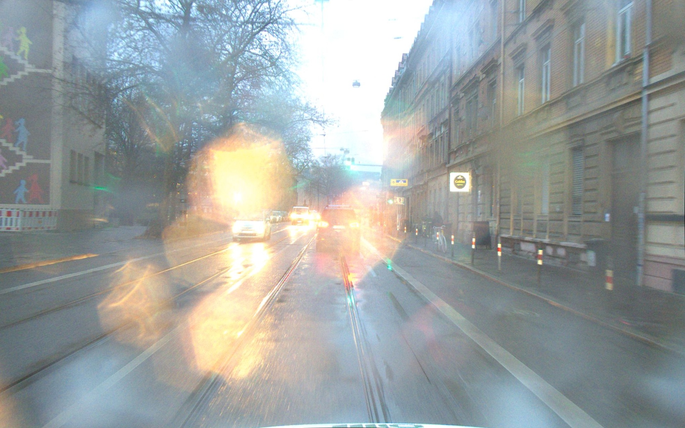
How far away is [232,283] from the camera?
12.0 metres

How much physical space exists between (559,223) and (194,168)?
56.1 m

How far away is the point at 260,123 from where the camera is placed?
38.8m

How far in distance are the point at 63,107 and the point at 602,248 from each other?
72.5 feet

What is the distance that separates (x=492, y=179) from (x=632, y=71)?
44.1 ft

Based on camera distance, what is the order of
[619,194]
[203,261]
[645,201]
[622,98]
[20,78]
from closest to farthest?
[645,201] < [622,98] < [619,194] < [203,261] < [20,78]

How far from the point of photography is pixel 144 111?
2170cm

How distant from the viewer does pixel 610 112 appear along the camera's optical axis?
14.8m

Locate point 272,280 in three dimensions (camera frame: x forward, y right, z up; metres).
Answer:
(12.90, -1.71, -1.49)

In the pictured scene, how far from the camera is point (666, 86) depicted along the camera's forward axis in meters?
12.2

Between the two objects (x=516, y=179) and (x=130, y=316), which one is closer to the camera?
(x=130, y=316)

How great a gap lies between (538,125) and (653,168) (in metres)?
7.62

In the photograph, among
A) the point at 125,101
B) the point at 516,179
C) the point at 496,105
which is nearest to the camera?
the point at 125,101

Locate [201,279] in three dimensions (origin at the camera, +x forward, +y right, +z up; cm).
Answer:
(1257, -320, -144)

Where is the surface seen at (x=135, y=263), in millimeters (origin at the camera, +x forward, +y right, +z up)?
(15940, -5891, -1393)

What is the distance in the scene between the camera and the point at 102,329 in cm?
723

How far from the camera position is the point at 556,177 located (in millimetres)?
18407

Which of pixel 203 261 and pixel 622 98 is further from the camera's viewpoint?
pixel 203 261

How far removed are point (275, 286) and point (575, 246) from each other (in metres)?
9.35

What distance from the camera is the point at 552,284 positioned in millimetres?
12915

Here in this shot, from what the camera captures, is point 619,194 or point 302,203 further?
point 302,203

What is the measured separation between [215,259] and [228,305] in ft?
28.0

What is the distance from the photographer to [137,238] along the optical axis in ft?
86.5
